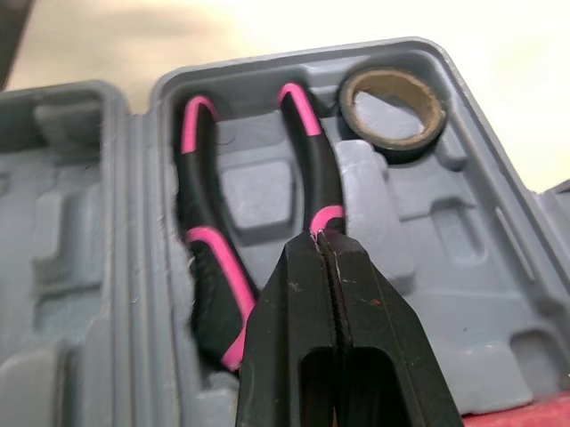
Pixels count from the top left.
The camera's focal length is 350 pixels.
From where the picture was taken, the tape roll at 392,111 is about 13.4 centimetres away.
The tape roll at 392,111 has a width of 4.1 centimetres.
